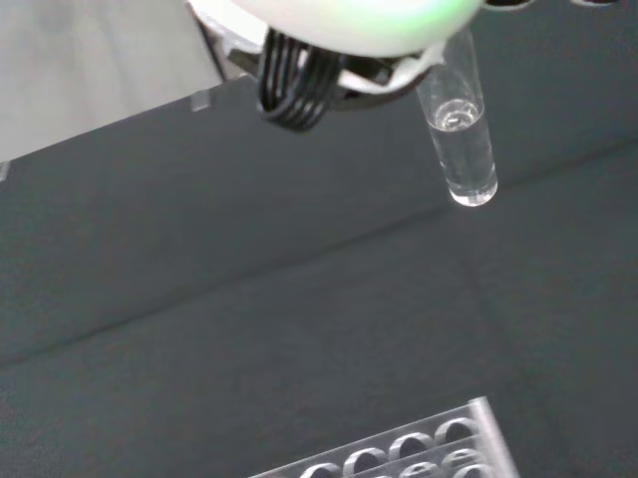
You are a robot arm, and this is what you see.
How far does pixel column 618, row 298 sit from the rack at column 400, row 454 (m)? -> About 0.196 m
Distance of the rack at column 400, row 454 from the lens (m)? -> About 0.331 m
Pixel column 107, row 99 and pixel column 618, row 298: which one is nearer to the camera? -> Pixel column 618, row 298
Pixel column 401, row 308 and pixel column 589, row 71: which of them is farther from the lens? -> Pixel column 589, row 71
